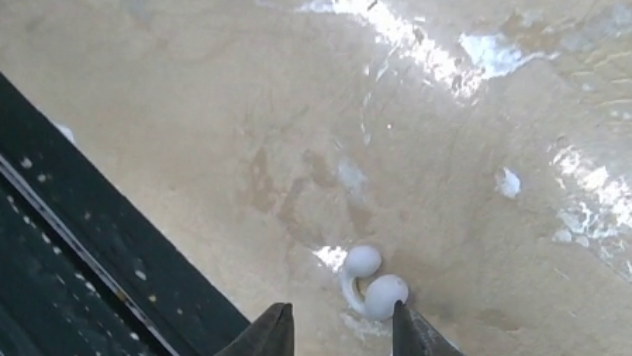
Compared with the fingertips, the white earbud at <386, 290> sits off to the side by 1.6 centimeters right.
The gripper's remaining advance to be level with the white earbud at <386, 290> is 3.4 centimeters.
